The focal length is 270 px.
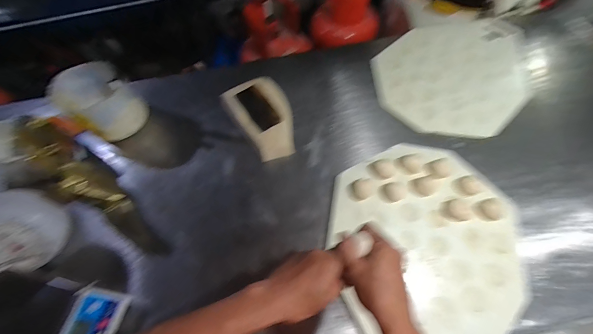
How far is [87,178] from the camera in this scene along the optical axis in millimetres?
582

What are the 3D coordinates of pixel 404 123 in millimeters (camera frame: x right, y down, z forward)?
(297, -119, 735)

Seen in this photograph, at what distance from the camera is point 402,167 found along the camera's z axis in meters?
0.656

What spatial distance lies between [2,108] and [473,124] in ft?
4.646

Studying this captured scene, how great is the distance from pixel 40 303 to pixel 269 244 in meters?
0.462

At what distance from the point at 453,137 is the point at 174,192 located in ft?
2.467

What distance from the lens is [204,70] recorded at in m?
0.858

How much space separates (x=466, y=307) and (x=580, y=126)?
22.11 inches

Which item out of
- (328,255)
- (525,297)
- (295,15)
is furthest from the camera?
(295,15)

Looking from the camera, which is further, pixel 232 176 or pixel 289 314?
pixel 232 176

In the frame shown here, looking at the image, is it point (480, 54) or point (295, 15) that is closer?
point (480, 54)

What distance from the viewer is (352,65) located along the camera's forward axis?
2.860ft

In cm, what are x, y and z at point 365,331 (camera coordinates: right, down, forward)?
(13.8, 33.0, 53.8)

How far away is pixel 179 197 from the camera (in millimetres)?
685

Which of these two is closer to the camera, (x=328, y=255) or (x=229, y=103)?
(x=328, y=255)

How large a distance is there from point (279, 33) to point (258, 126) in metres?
0.541

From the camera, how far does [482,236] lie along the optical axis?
1.930 ft

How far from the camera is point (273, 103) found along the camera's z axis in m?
0.738

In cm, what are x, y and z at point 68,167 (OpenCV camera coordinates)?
(-51.0, 0.0, 59.9)

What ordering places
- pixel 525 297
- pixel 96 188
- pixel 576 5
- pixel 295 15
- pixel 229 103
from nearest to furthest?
pixel 525 297 → pixel 96 188 → pixel 229 103 → pixel 295 15 → pixel 576 5

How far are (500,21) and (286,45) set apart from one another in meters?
0.739

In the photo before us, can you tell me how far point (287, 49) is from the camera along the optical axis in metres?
1.073

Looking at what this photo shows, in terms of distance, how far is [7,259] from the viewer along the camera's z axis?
58.5 cm
